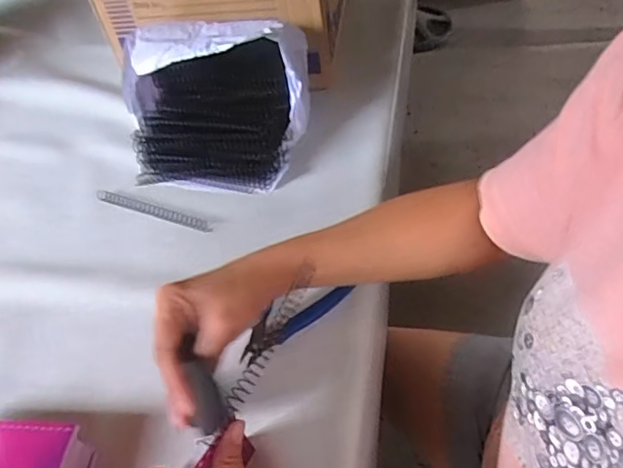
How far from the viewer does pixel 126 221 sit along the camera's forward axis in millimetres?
563

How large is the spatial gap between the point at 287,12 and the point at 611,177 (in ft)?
1.448

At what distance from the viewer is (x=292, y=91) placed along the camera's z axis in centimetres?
56.6

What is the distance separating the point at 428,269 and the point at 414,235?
0.120ft

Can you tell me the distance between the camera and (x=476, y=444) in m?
0.512

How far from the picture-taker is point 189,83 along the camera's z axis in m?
0.601

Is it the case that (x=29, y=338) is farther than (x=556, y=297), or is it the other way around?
(x=29, y=338)

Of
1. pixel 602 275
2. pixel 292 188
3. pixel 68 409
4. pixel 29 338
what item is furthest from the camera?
pixel 292 188

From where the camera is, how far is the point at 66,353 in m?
0.466

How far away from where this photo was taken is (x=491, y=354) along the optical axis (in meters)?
0.573

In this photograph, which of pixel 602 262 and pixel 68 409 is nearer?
pixel 602 262

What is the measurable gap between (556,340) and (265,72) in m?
0.413

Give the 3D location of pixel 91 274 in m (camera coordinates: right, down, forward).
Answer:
(-0.222, 0.041, 0.528)

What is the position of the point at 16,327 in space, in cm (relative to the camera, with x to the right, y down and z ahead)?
(-27.7, 8.8, 49.2)

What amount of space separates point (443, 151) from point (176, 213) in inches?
50.89

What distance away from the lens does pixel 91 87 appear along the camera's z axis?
0.750m

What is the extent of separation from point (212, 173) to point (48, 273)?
195 millimetres

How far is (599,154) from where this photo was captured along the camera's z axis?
0.906 feet

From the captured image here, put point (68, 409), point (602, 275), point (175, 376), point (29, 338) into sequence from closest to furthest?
1. point (602, 275)
2. point (175, 376)
3. point (68, 409)
4. point (29, 338)

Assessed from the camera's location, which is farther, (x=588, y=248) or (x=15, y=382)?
(x=15, y=382)

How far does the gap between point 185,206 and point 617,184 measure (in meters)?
0.414

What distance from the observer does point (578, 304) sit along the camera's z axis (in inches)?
10.28

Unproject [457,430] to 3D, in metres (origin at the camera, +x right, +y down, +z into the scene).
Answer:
(0.149, 0.200, 0.535)
